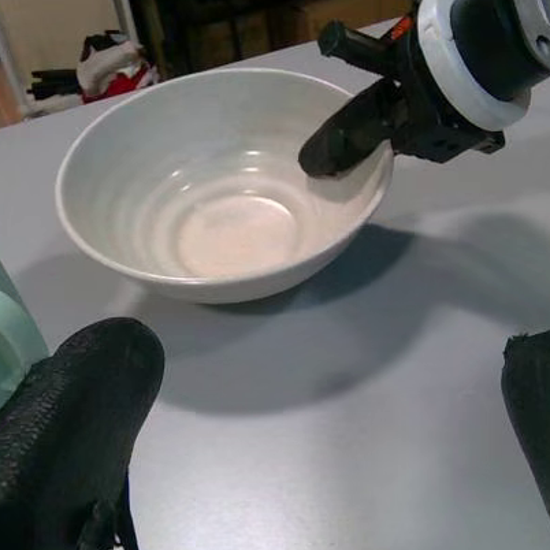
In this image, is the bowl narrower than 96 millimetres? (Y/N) N
